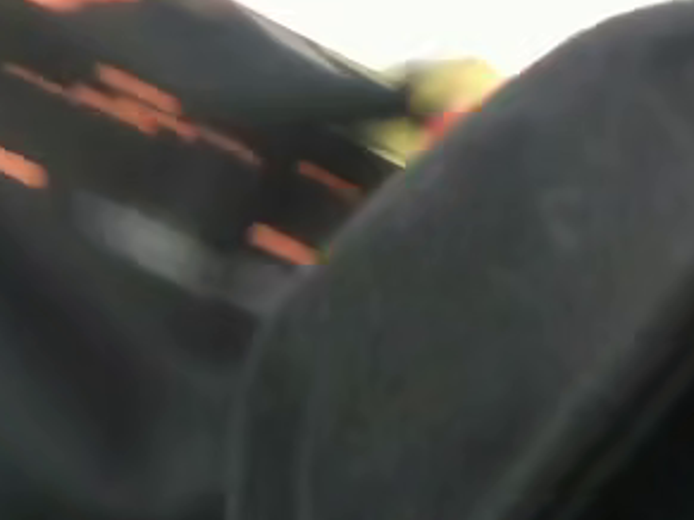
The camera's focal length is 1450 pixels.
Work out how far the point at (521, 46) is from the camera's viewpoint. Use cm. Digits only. 29.0
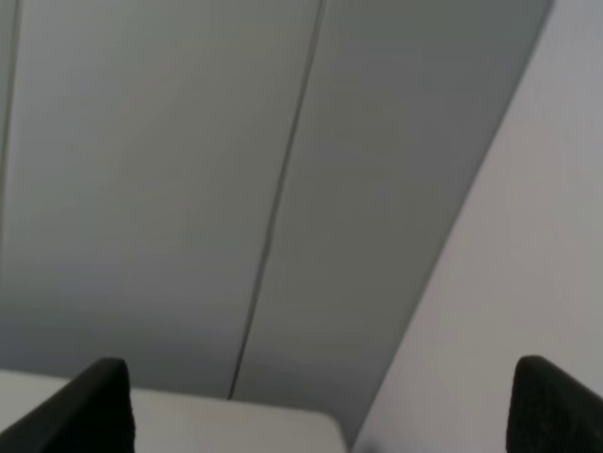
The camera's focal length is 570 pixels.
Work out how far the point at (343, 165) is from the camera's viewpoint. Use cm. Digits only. 65.5
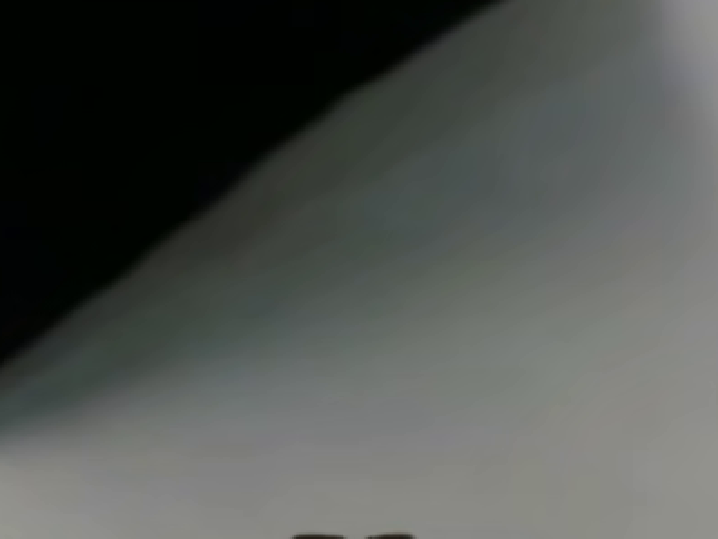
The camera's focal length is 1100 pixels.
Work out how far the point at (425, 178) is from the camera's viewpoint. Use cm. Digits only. 20.5
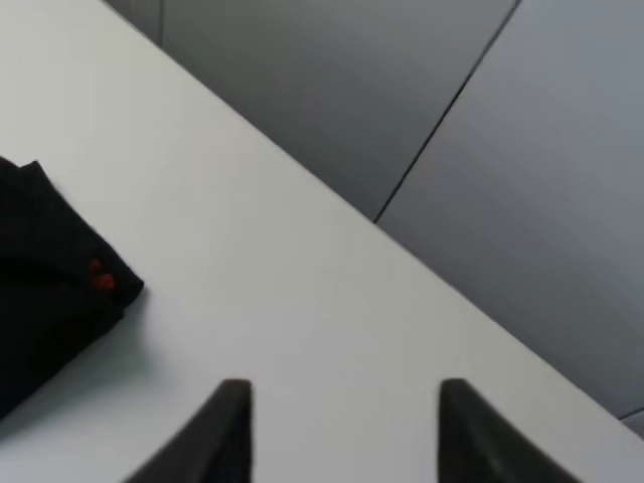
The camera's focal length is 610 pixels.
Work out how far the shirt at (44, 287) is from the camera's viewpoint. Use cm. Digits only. 49.8
